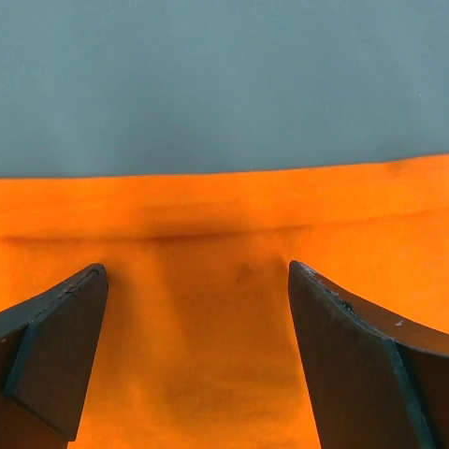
Q1. tool tip to the orange fabric at column 198, row 369, distance please
In metres, please. Roughly is fine.
A1. 0.04 m

